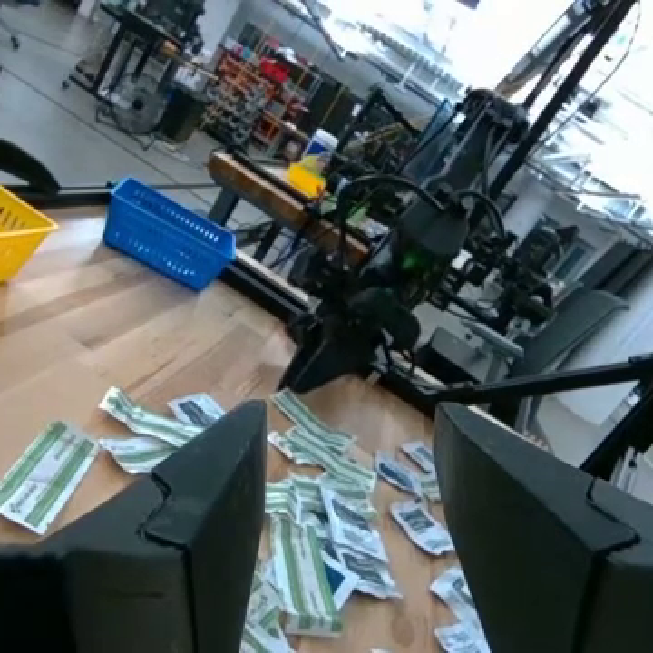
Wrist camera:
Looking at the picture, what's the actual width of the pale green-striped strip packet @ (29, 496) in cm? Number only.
3.4

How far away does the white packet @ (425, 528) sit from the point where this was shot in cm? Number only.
49.6

